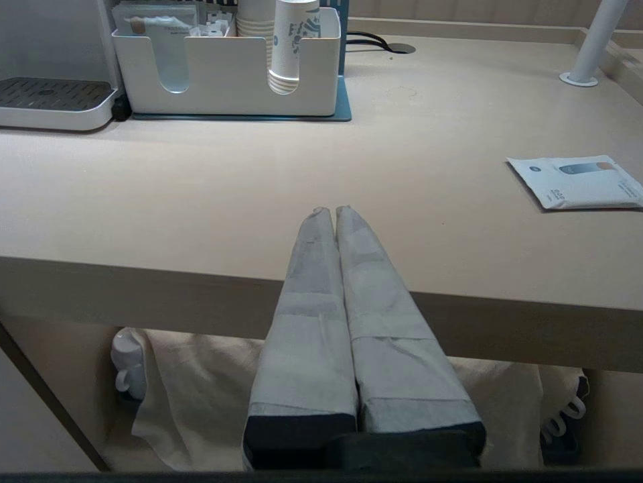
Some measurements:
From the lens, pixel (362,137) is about 57.1 cm away.
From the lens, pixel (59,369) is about 58.4 cm away.
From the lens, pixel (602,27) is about 68.8 cm away.
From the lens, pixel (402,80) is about 71.9 cm away.
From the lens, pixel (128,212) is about 43.6 cm away.
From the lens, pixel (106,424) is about 73.7 cm away.
